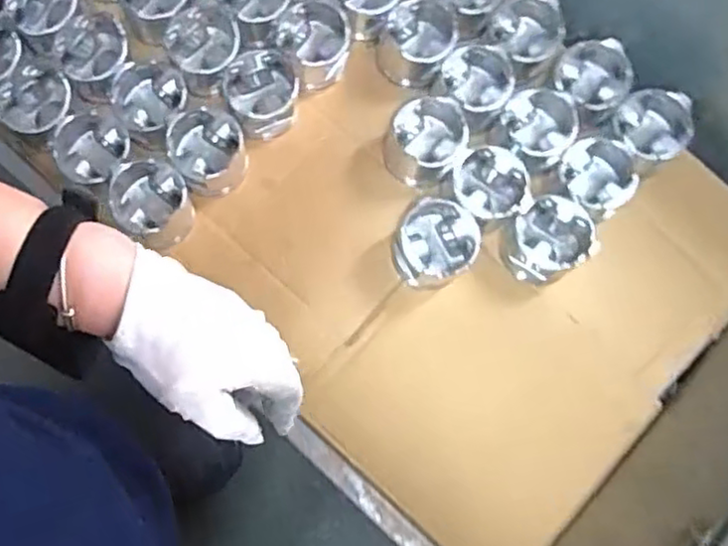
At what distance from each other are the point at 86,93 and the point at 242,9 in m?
0.26

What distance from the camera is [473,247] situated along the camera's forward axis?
2.983 feet

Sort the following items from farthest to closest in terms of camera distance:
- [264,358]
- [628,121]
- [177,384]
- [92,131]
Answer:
[628,121] → [92,131] → [264,358] → [177,384]

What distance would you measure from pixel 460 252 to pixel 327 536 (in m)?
0.70

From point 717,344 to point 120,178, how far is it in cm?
87.4

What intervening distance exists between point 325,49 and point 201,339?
700 millimetres

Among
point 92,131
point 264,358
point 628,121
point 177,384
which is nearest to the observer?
point 177,384

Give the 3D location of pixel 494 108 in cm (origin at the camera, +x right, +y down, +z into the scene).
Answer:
(17.7, -22.8, 97.8)

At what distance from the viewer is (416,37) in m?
1.03

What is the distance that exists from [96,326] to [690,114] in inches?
35.78

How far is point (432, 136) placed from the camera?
1007 millimetres

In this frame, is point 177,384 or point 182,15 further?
point 182,15

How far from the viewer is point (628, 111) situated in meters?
0.99

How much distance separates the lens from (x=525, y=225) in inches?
38.08

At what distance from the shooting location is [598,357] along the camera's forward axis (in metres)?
1.00

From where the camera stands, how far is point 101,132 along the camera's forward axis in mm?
912

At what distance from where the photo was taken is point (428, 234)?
0.95 metres

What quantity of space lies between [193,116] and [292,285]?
272 mm

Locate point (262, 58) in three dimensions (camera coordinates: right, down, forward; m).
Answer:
(-0.147, -0.302, 0.956)

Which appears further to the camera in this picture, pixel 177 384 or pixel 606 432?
pixel 606 432

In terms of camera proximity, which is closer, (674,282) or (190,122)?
(190,122)

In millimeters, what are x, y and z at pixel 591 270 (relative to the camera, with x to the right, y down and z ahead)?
(329, -1, 1028)

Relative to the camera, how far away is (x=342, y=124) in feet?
3.37
